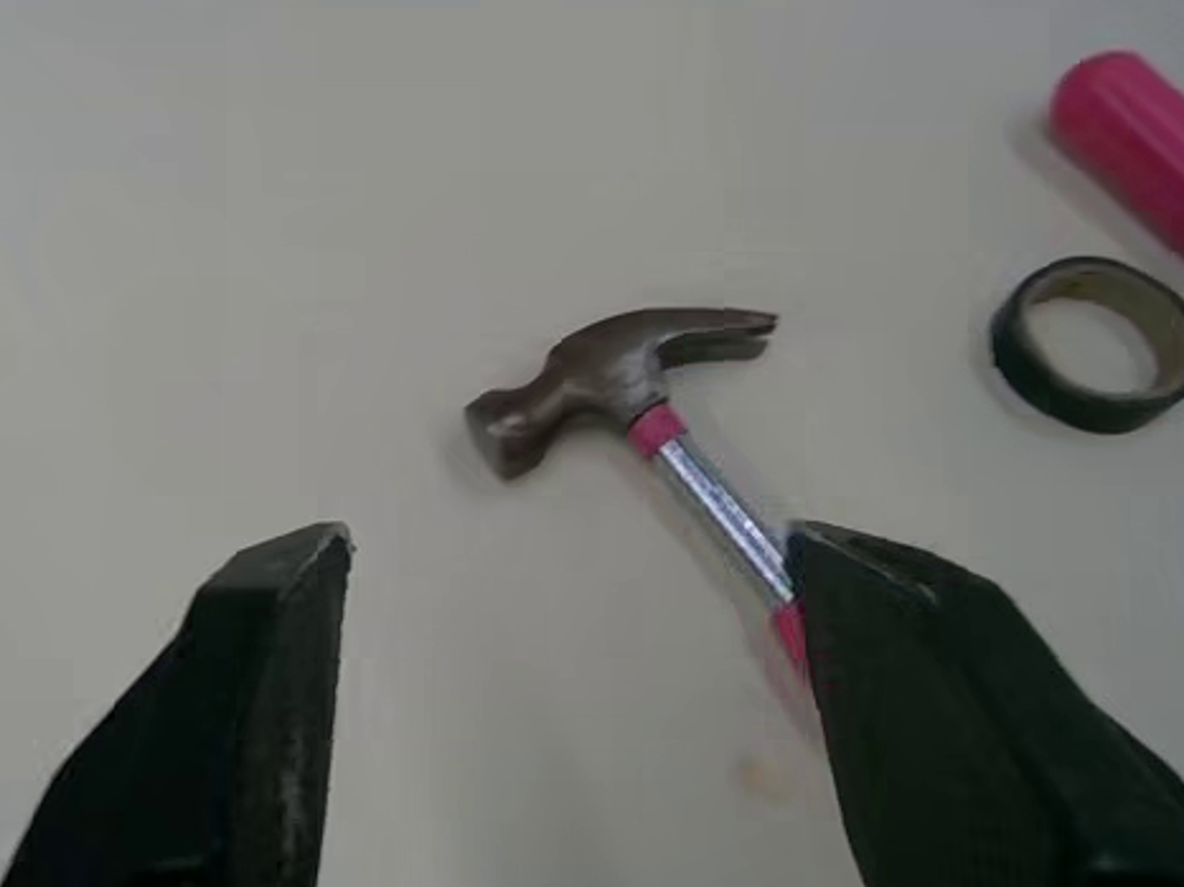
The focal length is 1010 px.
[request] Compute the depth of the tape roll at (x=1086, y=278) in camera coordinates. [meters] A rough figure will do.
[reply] About 0.24 meters.
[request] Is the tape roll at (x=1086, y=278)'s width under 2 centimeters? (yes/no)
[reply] No.
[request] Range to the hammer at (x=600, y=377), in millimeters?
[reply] About 230 millimeters.
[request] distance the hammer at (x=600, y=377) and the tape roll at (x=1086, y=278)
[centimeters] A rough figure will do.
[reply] About 12 centimeters.
